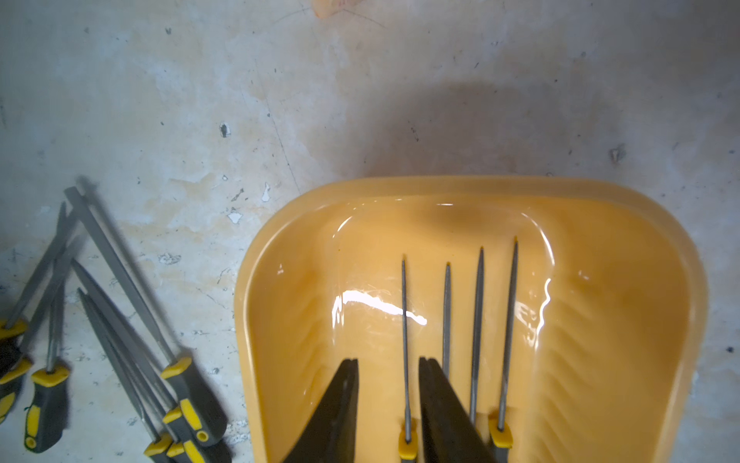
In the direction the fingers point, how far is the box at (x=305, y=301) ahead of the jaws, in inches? 2.0 inches
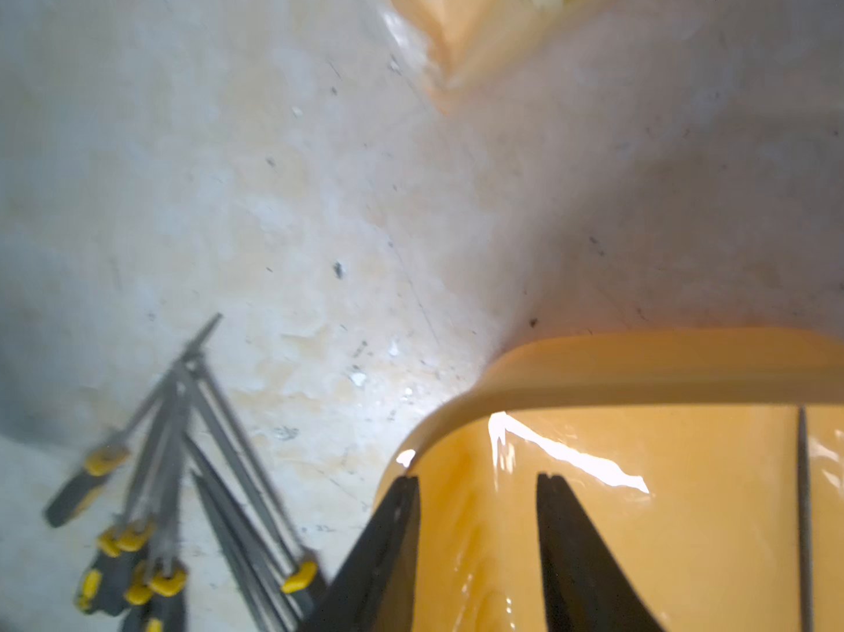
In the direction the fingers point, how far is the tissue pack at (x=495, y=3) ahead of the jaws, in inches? 2.2 inches
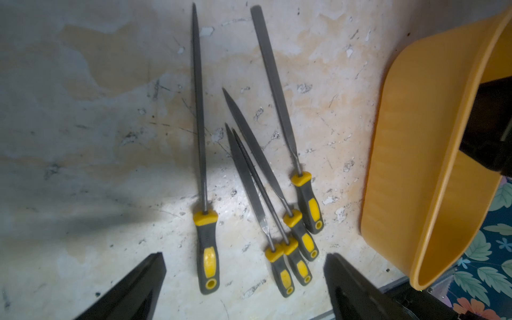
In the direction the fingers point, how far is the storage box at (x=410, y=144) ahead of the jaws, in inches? 3.4 inches
